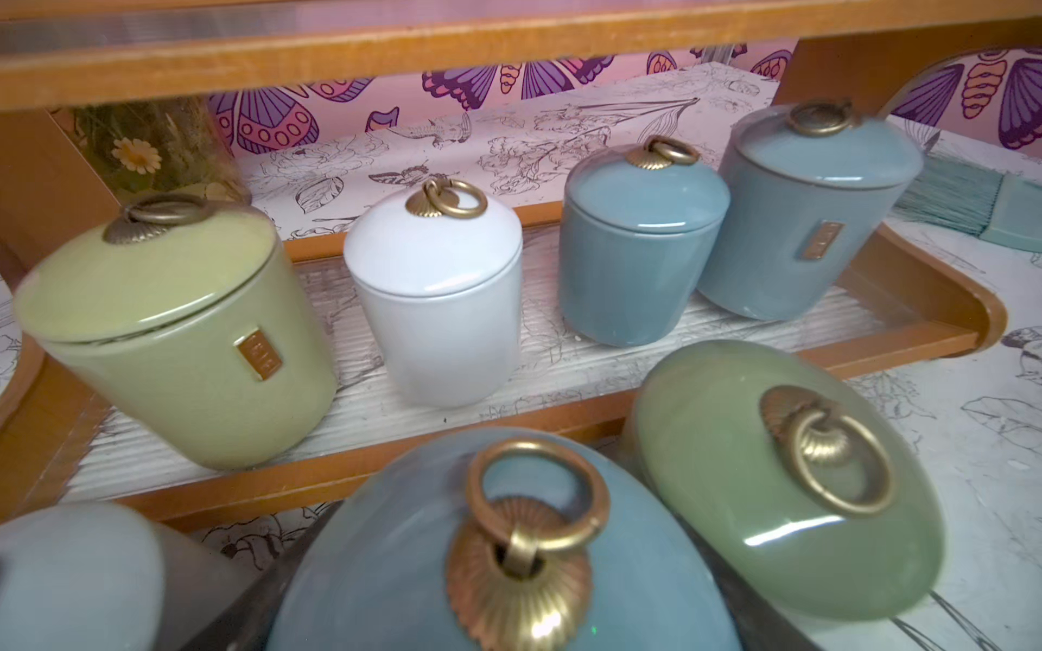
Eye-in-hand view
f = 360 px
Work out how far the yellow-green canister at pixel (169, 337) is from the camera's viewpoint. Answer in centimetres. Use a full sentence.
The distance from the camera to the yellow-green canister at pixel (169, 337) is 11.5 cm.

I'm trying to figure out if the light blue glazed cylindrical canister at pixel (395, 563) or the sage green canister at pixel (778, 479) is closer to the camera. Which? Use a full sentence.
Measured from the camera, the closer of the light blue glazed cylindrical canister at pixel (395, 563) and the sage green canister at pixel (778, 479) is the light blue glazed cylindrical canister.

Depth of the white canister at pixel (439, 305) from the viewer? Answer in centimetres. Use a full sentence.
From the lens, the white canister at pixel (439, 305) is about 13.8 cm away.

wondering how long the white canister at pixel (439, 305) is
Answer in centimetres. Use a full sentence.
The overall length of the white canister at pixel (439, 305) works out to 9.5 cm.

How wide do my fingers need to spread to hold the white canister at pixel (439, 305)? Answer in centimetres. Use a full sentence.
The real-world width of the white canister at pixel (439, 305) is close to 6.6 cm.

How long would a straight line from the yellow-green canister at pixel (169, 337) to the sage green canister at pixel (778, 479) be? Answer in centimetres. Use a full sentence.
The real-world distance between the yellow-green canister at pixel (169, 337) and the sage green canister at pixel (778, 479) is approximately 17.8 cm.

